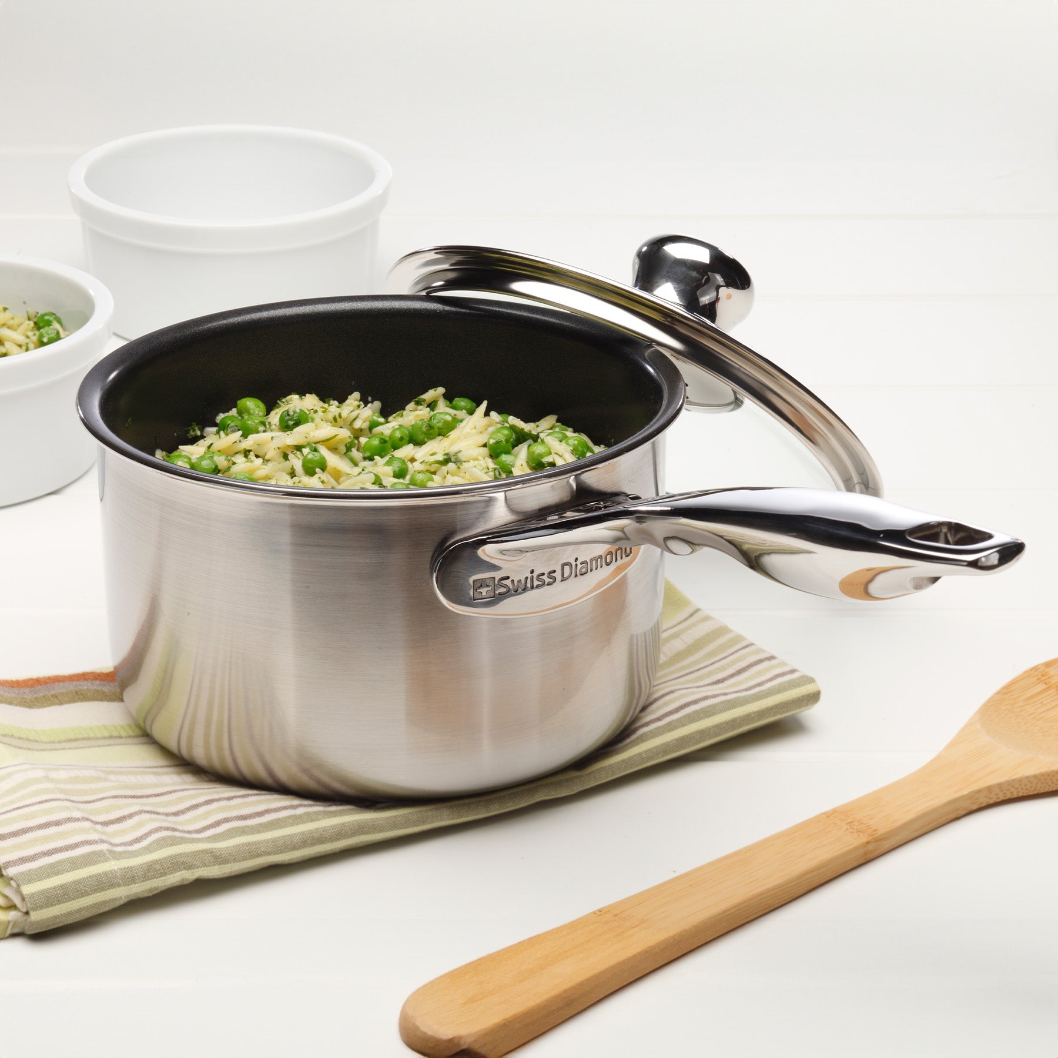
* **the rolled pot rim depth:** 0.58 m.
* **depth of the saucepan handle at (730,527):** 0.56 m.
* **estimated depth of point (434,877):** 0.62 m.
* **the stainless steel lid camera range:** 0.69 m.
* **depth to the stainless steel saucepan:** 0.59 m.
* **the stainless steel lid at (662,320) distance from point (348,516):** 0.16 m.
